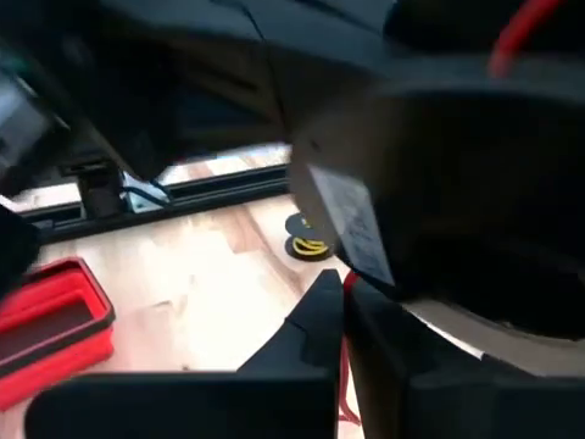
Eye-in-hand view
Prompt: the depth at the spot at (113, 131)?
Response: 9.1 centimeters.

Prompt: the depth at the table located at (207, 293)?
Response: 44.1 centimeters.

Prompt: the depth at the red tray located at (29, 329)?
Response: 38.5 centimeters.

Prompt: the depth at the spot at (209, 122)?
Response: 9.8 centimeters.

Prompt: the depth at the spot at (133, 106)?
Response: 9.2 centimeters.

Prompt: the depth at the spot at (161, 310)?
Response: 41.8 centimeters.

